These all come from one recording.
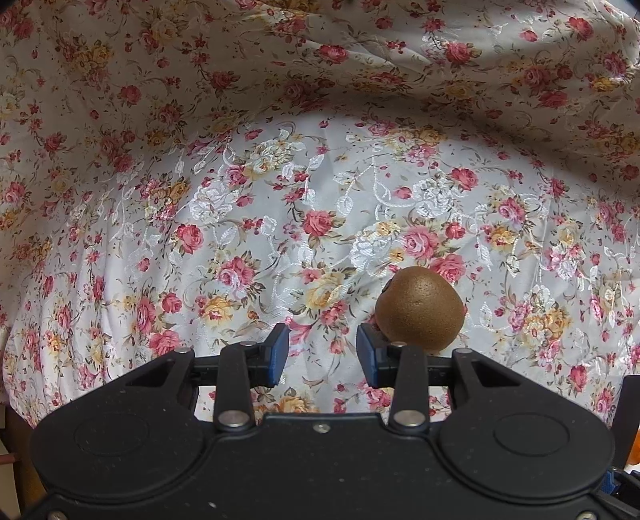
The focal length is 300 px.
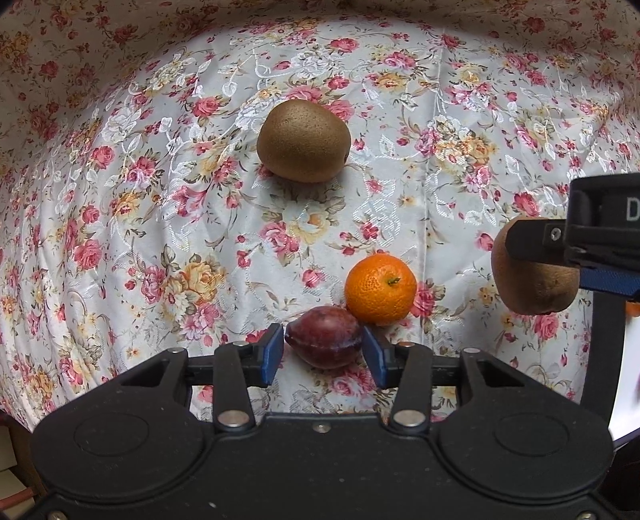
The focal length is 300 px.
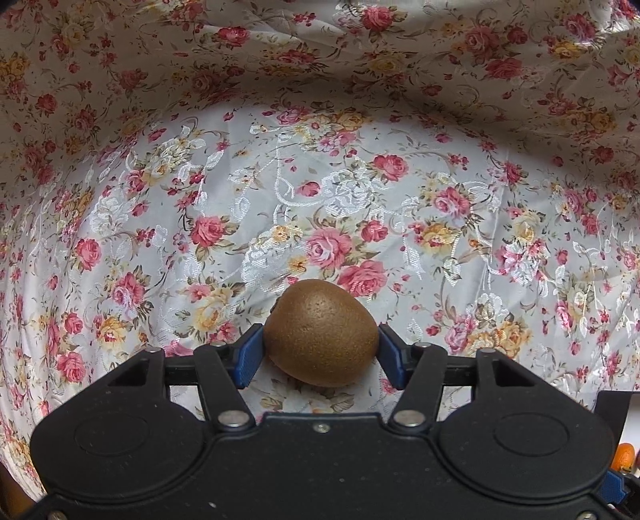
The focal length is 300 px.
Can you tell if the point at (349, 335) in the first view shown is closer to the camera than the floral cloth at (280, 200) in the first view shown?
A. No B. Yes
B. Yes
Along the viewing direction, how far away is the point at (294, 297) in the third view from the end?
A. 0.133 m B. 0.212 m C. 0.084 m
B. 0.212 m
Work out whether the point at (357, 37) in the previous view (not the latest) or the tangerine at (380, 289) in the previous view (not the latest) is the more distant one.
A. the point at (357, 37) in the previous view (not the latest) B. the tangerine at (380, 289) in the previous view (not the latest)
A. the point at (357, 37) in the previous view (not the latest)
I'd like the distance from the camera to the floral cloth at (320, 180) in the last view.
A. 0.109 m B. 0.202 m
B. 0.202 m
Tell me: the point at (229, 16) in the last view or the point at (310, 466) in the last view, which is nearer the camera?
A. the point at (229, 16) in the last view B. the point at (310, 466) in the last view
B. the point at (310, 466) in the last view
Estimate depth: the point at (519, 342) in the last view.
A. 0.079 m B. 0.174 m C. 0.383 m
B. 0.174 m
